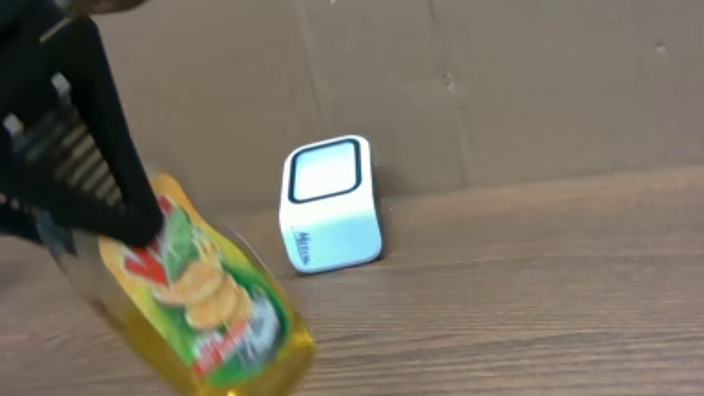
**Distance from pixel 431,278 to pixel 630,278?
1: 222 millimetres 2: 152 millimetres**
2

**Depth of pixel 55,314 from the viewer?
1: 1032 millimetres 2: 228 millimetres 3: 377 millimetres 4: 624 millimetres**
4

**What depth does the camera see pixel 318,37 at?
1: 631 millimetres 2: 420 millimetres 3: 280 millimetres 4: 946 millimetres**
1

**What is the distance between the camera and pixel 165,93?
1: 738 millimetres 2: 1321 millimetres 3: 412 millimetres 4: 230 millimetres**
1

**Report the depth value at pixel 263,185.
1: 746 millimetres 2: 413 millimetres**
1

